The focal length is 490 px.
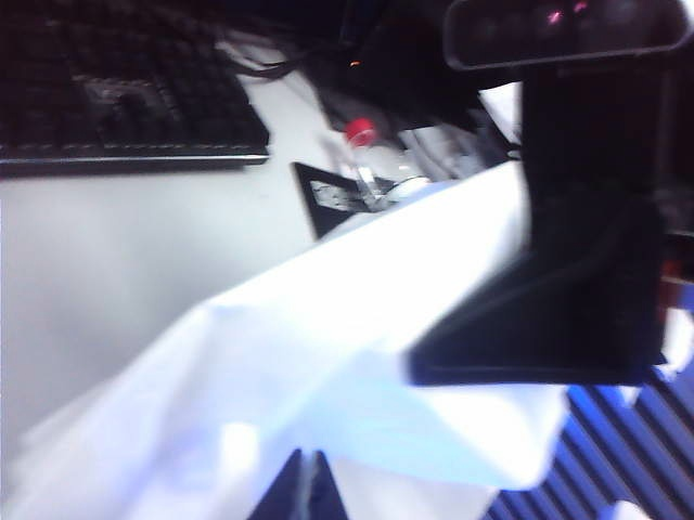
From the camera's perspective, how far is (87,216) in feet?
1.021

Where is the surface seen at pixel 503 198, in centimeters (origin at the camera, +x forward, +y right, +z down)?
(14.9, 4.4, -1.9)

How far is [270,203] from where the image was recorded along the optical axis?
424 millimetres

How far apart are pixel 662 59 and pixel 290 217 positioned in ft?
1.054

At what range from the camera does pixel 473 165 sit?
2.029ft

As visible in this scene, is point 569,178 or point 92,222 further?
point 92,222

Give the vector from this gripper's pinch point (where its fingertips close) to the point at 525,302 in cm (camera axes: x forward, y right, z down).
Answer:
(4.9, 5.9, -2.6)

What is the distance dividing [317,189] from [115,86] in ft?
0.636

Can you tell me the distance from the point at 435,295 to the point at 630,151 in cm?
8.3

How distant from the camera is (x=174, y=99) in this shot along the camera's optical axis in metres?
0.366

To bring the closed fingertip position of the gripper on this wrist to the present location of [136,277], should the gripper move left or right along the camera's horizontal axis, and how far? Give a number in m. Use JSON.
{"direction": "left", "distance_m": 0.127}

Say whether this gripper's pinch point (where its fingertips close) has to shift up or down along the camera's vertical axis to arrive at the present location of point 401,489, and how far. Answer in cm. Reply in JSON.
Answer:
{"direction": "down", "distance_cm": 11.3}

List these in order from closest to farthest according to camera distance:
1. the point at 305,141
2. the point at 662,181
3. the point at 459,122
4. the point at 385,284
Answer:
1. the point at 385,284
2. the point at 662,181
3. the point at 305,141
4. the point at 459,122

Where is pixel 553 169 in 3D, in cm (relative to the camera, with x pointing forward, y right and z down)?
(17.7, 7.1, -3.3)

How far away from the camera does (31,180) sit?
0.996 ft

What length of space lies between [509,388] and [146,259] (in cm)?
25.0

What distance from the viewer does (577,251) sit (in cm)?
14.8

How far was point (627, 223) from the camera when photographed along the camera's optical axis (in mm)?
149

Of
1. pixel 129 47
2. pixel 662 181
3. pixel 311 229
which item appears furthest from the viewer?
pixel 311 229

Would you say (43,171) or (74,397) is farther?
(43,171)

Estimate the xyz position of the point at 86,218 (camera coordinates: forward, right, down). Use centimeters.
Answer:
(31.0, -16.9, -2.7)

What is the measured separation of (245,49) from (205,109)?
213 millimetres

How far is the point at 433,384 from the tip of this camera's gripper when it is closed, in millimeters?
52

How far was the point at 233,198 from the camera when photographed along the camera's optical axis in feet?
1.314

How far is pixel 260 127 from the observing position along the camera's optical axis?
15.89 inches

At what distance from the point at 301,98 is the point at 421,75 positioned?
155 mm

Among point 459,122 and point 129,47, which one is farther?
point 459,122
